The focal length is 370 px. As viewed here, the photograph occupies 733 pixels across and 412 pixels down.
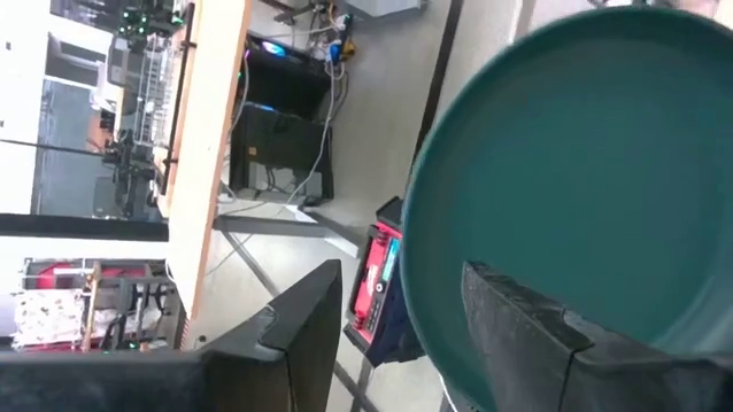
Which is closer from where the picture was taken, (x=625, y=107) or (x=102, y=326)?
(x=625, y=107)

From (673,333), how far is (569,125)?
120 millimetres

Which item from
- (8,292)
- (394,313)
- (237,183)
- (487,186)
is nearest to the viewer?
(487,186)

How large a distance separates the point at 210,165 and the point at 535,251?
1.386m

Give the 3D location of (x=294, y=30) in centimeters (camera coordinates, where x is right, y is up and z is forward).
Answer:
(-51.0, 124.7, 264.7)

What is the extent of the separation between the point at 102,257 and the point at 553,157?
1827mm

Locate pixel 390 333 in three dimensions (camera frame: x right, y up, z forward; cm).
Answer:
(7.4, -40.0, 116.1)

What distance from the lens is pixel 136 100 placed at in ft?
7.528

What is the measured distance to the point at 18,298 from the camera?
13.893ft

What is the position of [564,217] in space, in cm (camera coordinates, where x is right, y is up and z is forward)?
(9.9, -0.6, 18.4)

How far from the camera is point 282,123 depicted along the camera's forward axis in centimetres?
201.1

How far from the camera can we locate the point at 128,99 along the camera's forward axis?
7.506ft

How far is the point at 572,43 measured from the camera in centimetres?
15.8

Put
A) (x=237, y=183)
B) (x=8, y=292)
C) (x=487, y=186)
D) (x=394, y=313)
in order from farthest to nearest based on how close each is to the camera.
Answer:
(x=8, y=292), (x=237, y=183), (x=394, y=313), (x=487, y=186)

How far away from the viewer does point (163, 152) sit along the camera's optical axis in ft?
6.750

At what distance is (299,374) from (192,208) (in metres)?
1.643

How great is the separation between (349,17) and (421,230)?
87.20 inches

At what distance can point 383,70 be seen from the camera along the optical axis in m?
1.868

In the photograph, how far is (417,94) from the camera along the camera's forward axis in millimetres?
1656

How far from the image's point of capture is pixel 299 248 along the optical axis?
7.906ft

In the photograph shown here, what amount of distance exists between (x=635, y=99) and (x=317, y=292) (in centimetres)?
18.0

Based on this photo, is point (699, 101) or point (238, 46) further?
point (238, 46)

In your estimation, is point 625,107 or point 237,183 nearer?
point 625,107
